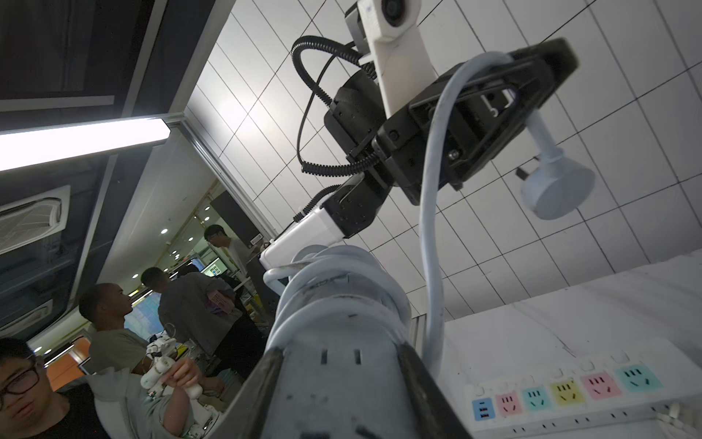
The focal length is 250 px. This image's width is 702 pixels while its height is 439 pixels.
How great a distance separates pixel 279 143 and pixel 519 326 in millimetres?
714

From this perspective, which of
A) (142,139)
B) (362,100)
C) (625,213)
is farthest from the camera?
(142,139)

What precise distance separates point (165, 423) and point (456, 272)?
100.5 centimetres

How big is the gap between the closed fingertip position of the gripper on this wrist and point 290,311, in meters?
0.035

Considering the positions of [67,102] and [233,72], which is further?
[67,102]

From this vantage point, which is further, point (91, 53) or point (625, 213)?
point (91, 53)

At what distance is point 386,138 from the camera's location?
18.2cm

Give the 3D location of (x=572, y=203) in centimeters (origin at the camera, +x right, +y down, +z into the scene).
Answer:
(12.5, -0.8, 13.3)

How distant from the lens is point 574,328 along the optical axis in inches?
17.99

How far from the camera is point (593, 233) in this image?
512 millimetres

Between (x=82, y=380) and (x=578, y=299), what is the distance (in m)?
1.430

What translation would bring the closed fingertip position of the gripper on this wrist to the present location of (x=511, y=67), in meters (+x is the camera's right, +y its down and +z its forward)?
(0.081, -0.117, 0.021)

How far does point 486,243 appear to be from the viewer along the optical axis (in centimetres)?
60.0

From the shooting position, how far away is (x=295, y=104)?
2.057 feet

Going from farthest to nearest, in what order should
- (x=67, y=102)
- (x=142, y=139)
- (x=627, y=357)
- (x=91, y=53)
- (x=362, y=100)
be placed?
(x=91, y=53) > (x=67, y=102) > (x=142, y=139) > (x=627, y=357) > (x=362, y=100)

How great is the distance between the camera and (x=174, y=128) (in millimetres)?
728

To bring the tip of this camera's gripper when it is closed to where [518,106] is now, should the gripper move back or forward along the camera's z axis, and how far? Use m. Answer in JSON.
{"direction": "forward", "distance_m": 0.030}

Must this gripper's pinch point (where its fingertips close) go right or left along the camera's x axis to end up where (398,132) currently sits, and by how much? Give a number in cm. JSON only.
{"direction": "right", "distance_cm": 4.2}

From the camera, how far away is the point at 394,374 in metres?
0.083

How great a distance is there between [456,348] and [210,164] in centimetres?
84.6

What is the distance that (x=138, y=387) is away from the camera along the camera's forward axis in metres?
0.841

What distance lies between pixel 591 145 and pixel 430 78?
18.90 inches

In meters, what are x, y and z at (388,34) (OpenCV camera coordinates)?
(0.033, -0.118, 0.169)

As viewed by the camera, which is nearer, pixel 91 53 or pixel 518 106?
pixel 518 106

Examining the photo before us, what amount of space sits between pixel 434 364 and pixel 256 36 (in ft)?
2.343

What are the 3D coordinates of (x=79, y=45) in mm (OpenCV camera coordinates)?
(-1949, -1203, 1825)

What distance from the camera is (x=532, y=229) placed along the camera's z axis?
551 millimetres
